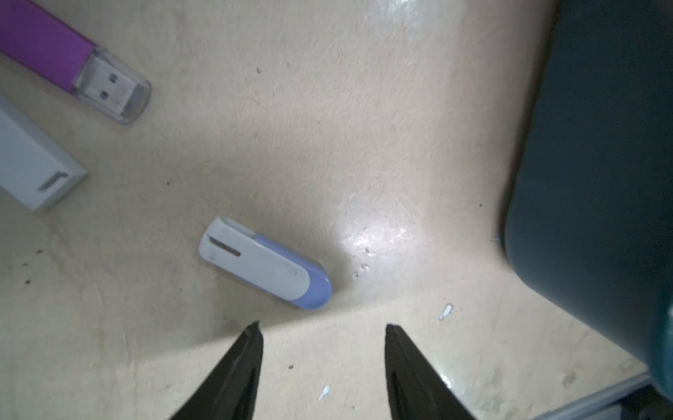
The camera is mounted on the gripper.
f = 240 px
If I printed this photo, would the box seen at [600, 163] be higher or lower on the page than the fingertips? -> Higher.
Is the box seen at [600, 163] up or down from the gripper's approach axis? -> Up.
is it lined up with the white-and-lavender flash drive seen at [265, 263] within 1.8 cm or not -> No.
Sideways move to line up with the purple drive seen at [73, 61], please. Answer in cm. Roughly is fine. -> 8 cm to the left.
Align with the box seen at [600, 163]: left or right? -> Right.
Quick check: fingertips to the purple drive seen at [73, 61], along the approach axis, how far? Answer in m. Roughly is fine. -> 0.02 m.
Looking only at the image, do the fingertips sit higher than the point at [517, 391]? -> Yes.
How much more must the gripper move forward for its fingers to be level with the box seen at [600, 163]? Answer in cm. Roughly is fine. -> 2 cm.
